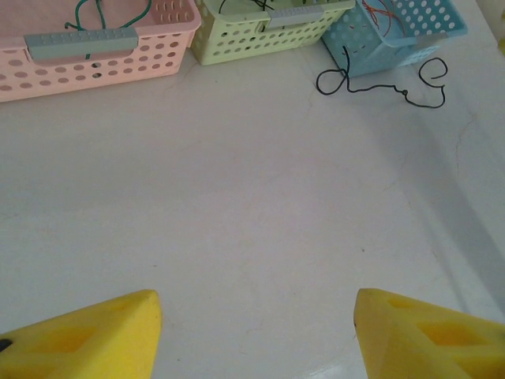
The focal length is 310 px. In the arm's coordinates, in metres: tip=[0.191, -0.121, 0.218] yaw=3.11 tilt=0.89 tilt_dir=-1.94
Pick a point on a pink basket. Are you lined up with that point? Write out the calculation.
Pink basket: at (166, 31)
Going straight down, the gripper lands at: (170, 309)
Error right in the image ≈ -0.035 m
Error up in the image ≈ 0.224 m
Image right, in the arm's axes = (cos(yaw), sin(yaw)) = (cos(3.11), sin(3.11)) = (-1.000, 0.032)
Image up, in the arm's axes = (-sin(yaw), cos(yaw)) = (-0.032, -1.000)
Move = error right × image right + error up × image up = -0.035 × (-1.000, 0.032) + 0.224 × (-0.032, -1.000) = (0.028, -0.225) m
Goal = tip + move = (0.191, -0.121) + (0.028, -0.225) = (0.219, -0.346) m
Length of the move = √(0.028² + (-0.225)²) = 0.227 m
Lined up (within 0.02 m)? 0.227 ≥ 0.02, so no
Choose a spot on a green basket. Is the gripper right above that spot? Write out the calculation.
Green basket: at (246, 31)
Going straight down, the gripper lands at: (170, 309)
Error right in the image ≈ 0.047 m
Error up in the image ≈ 0.283 m
Image right, in the arm's axes = (cos(yaw), sin(yaw)) = (cos(3.11), sin(3.11)) = (-1.000, 0.032)
Image up, in the arm's axes = (-sin(yaw), cos(yaw)) = (-0.032, -1.000)
Move = error right × image right + error up × image up = 0.047 × (-1.000, 0.032) + 0.283 × (-0.032, -1.000) = (-0.056, -0.281) m
Goal = tip + move = (0.191, -0.121) + (-0.056, -0.281) = (0.135, -0.402) m
Length of the move = √((-0.056)² + (-0.281)²) = 0.287 m
Lined up (within 0.02 m)? 0.287 ≥ 0.02, so no
